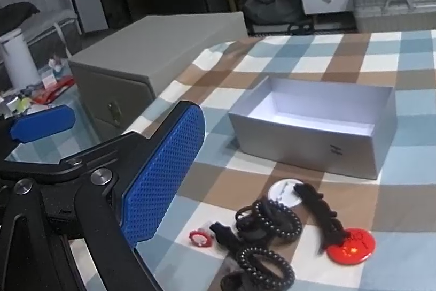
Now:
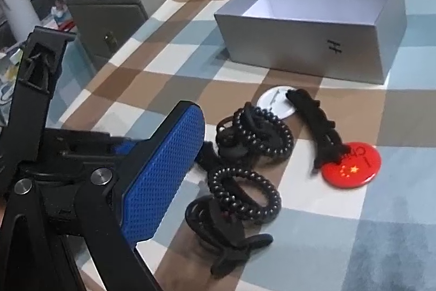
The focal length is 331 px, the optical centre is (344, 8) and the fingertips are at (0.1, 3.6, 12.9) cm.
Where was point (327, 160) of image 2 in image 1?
[331, 242]
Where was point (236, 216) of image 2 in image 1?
[261, 287]
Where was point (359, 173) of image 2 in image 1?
[358, 253]
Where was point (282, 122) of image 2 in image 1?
[291, 211]
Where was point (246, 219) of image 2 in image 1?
[269, 288]
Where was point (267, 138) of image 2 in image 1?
[281, 224]
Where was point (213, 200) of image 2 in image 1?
[244, 276]
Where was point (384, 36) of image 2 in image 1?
[378, 140]
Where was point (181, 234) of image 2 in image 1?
out of view
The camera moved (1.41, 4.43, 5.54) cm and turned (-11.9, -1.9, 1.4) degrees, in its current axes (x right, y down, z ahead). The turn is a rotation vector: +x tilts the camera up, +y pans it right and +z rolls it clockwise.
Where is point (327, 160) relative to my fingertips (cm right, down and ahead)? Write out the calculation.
In image 1: (331, 242)
Lens distortion: large, but it has little effect on this depth
With the camera's turn undone = (331, 242) rotated by (11.9, 1.9, -1.4) degrees = (347, 151)
Parallax in x = 347 - 327 = 20 px
Pixels from centre = 347 - 344 = 3 px
Depth = (focal length × move right - pixels from centre × move ahead) / parallax = (331 × 1.41 - 3 × 5.54) / 20 = (466.71 - 16.62) / 20 = 450.09 / 20 = 22.5 cm
Right of the camera ≈ -1.2 cm
Down from the camera ≈ 11.2 cm
Offset = (right, down, depth) - fingertips = (-1.2, 11.2, 22.5) - (0.1, 3.6, 12.9) = (-1.3, 7.6, 9.6) cm
If I closed now, would that point be between the fingertips? no
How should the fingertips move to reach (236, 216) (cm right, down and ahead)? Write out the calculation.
In image 1: (261, 287)
Lens distortion: too large to triangulate
Estimated depth ≈ 16.7 cm
Right of the camera ≈ -6.7 cm
Down from the camera ≈ 12.9 cm
Offset = (right, down, depth) - fingertips = (-6.7, 12.9, 16.7) - (0.1, 3.6, 12.9) = (-6.8, 9.3, 3.8) cm
If I closed now, would that point be between the fingertips? no
